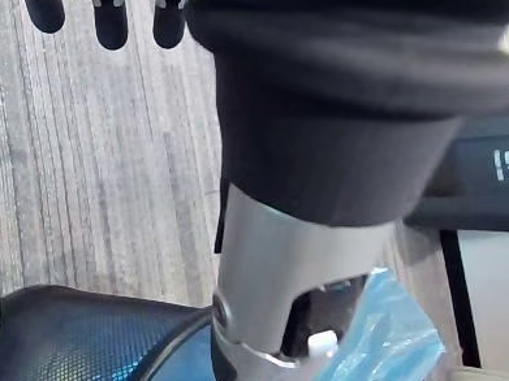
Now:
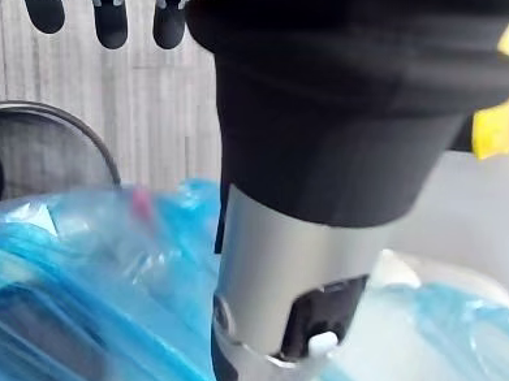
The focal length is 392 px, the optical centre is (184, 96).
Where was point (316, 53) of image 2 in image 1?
on the gripper
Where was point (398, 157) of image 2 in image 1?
on the gripper
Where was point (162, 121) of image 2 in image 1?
hidden
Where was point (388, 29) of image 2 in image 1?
on the gripper
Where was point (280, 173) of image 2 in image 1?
on the gripper
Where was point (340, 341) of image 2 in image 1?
on the gripper
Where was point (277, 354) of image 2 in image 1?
on the gripper
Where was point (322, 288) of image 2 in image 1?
on the gripper
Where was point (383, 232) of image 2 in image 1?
on the gripper
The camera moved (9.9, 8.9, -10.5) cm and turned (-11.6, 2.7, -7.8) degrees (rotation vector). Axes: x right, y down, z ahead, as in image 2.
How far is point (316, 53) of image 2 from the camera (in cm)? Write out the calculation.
In image 1: it moves with the camera, so can't triangulate
Estimated depth ≈ 5.4 cm
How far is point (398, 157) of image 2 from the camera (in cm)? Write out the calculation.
In image 1: it moves with the camera, so can't triangulate
Estimated depth ≈ 6.0 cm
